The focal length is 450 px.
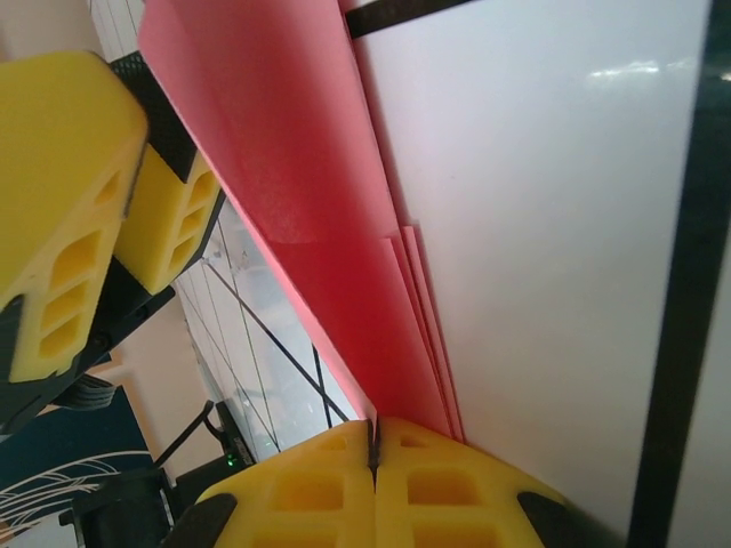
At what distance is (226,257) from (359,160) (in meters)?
0.169

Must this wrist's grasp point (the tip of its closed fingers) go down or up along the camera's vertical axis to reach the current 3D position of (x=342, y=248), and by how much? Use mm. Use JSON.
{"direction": "up", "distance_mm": 40}

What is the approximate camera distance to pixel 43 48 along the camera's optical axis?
0.505m

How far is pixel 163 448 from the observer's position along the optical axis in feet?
2.419

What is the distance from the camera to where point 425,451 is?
0.075 metres

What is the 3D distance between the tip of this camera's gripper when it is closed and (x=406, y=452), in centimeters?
2.0

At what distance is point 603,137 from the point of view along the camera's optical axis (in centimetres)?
4.2

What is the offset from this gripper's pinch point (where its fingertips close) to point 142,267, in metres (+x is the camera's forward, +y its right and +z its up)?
(0.027, -0.062, 0.037)

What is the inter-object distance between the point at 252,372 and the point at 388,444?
0.205 metres

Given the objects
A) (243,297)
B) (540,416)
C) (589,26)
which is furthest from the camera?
(243,297)

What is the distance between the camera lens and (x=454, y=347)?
7.3 cm

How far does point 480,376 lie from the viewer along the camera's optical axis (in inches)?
2.75

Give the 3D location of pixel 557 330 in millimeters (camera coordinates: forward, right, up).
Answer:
(54, 23, -6)

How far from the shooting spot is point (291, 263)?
79 mm

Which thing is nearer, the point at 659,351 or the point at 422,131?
the point at 659,351

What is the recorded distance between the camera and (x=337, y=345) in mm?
84

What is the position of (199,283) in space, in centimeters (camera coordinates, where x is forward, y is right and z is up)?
(36.2, -13.3, -0.4)

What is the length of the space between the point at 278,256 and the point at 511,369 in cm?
4.2

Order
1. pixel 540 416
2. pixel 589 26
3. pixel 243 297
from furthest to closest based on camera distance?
pixel 243 297, pixel 540 416, pixel 589 26

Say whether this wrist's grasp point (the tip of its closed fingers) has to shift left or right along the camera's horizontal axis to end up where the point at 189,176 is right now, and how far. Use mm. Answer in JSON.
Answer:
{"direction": "left", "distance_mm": 42}

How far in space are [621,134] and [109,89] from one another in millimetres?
73

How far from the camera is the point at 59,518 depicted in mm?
359

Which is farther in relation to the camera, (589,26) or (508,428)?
(508,428)

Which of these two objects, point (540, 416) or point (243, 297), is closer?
point (540, 416)

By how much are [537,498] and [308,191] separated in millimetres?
57

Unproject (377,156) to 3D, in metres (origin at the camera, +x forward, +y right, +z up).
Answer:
(0.071, 0.002, 0.019)

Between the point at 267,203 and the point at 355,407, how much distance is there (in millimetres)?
53
